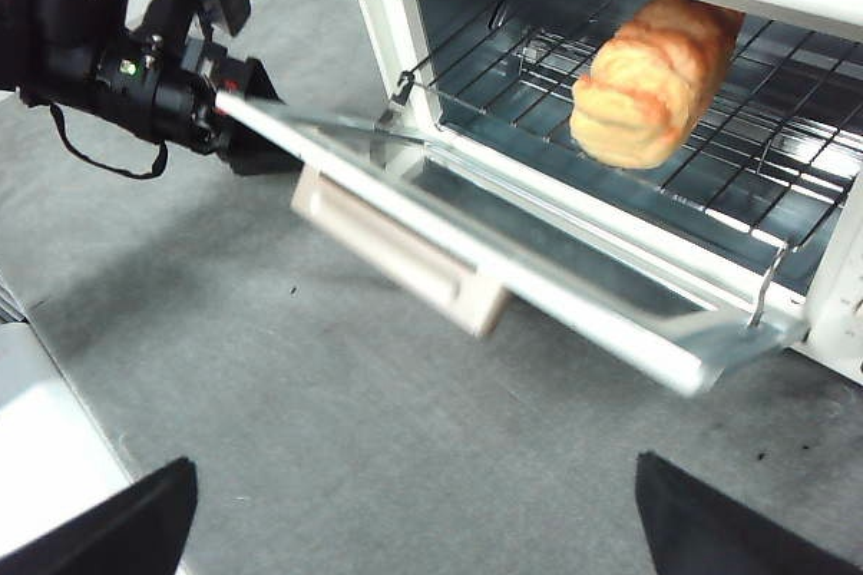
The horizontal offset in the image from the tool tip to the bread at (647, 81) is 10.8 cm right.
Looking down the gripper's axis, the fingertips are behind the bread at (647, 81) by 22.0 cm.
